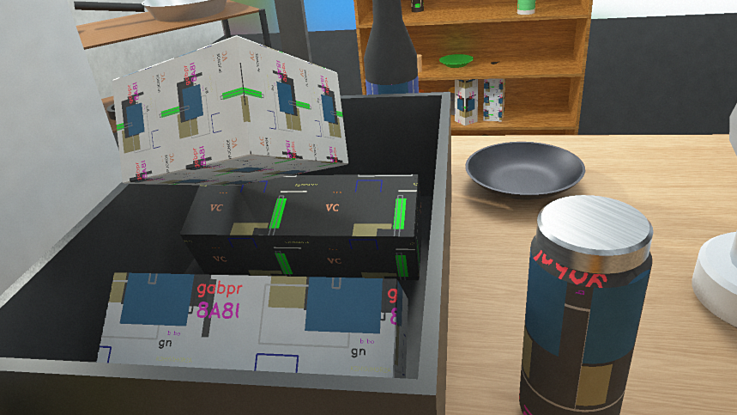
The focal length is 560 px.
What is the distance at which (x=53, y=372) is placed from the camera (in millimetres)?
274

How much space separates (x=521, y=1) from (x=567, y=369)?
6.567ft

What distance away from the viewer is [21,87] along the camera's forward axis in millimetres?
698

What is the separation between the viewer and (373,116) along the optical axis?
0.579 metres

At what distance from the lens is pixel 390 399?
248 millimetres

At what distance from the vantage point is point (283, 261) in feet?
1.625

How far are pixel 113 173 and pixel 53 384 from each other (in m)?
0.664

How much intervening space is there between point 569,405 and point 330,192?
256mm

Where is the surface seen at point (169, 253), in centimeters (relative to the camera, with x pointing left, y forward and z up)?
(18.1, 50.8, -4.2)

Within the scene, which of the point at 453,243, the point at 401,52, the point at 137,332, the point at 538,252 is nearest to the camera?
the point at 538,252

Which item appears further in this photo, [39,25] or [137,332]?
[39,25]

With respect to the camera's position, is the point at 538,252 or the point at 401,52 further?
the point at 401,52

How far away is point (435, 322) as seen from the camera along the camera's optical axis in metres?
0.281

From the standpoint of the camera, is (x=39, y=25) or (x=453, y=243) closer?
(x=453, y=243)

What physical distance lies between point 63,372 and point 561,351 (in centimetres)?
25.8

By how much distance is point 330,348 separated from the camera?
331 millimetres

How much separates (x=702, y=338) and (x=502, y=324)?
5.67 inches

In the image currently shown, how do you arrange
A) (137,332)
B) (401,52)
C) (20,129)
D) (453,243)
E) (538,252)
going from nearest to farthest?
(538,252) → (137,332) → (453,243) → (401,52) → (20,129)

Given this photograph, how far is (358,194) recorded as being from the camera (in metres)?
0.483

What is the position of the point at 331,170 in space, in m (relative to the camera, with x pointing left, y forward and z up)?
(0.041, 0.620, 0.041)

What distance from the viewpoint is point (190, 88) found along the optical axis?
0.369m

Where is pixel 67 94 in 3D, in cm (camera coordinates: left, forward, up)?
(42.1, 77.6, 15.8)

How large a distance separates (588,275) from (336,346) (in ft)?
0.481
